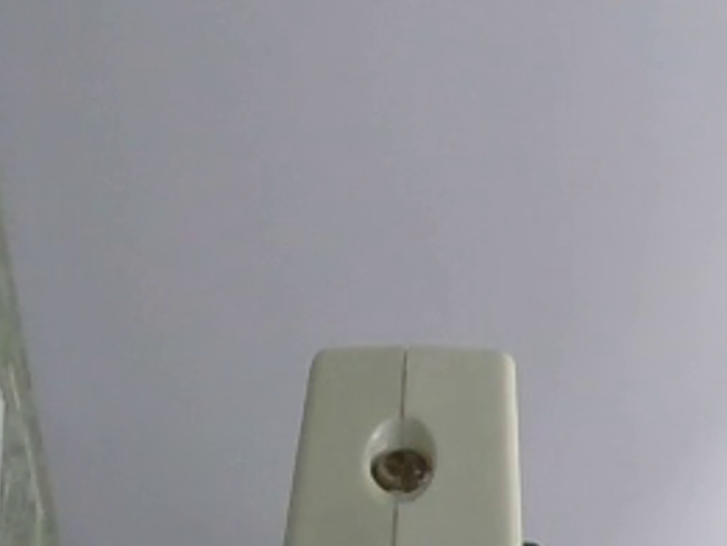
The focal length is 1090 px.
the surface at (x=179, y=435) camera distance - 79.4 cm
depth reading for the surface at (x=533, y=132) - 83.2 cm
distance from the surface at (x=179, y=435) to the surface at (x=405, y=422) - 71.7 cm
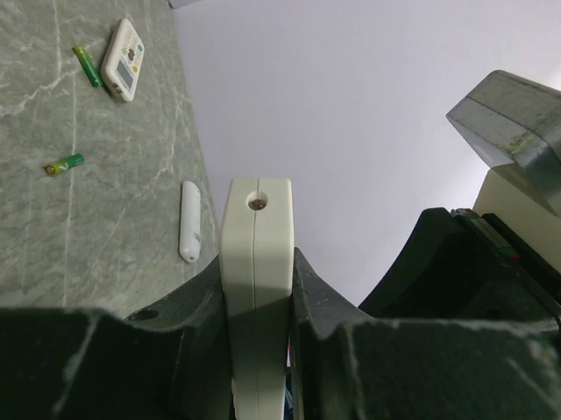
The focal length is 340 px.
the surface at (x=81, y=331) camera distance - 3.4 cm
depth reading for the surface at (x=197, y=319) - 7.3 cm
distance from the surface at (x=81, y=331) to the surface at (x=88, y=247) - 33.3 cm
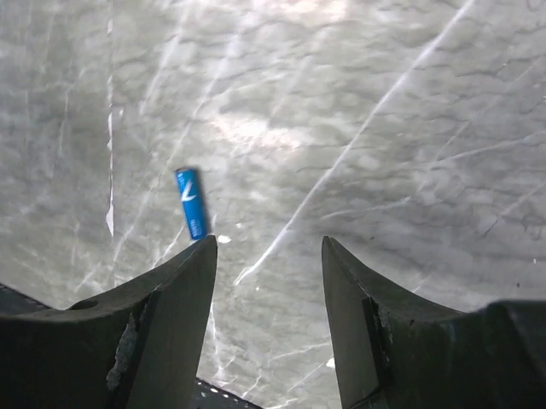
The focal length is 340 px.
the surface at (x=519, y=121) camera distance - 13.7 cm
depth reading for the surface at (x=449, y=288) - 17.3 cm
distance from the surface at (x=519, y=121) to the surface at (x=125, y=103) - 19.9 cm
